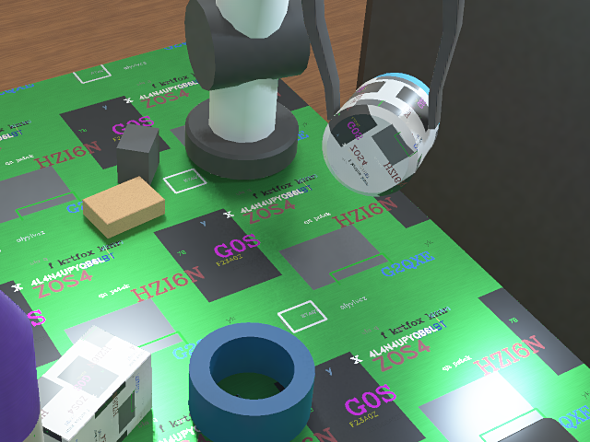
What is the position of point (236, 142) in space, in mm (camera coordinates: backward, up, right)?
(-1344, 88, -66)

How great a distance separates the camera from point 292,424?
3.459 ft

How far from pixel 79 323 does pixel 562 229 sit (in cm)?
66.1

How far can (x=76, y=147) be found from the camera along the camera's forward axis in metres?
1.37

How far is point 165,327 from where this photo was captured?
1164mm

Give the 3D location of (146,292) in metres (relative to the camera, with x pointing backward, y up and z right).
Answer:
(-1.199, -0.072, -0.149)

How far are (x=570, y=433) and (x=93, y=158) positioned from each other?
60.8cm

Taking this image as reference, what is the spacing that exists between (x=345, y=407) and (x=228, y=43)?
398 millimetres

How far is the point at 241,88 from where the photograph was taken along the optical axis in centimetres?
129.7

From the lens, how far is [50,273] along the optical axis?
1.21 meters

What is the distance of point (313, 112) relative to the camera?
1459mm

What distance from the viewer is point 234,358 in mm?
1110

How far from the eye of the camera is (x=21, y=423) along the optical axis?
33.06 inches

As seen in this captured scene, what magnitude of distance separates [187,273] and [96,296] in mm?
97
